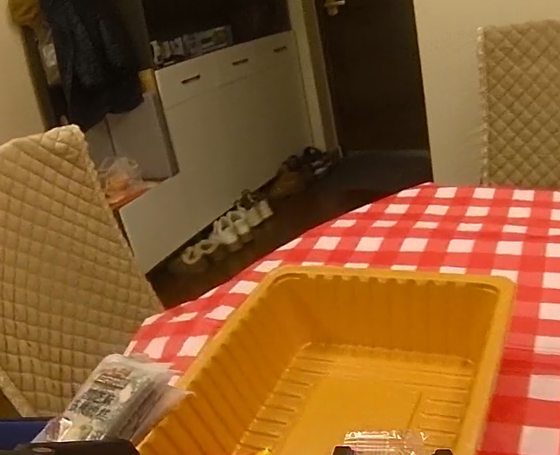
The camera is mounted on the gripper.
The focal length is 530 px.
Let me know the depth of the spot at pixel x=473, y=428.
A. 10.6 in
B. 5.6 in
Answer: A.
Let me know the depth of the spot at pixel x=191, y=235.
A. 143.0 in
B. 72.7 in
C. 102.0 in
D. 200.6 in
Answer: C.
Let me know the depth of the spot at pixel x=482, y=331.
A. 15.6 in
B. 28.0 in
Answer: A.
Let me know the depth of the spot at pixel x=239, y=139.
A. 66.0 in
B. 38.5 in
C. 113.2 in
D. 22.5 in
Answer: C.
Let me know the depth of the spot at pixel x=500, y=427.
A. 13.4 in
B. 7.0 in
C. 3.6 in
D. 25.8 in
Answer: A.
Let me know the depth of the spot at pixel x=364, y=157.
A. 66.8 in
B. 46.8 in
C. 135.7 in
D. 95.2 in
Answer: C.
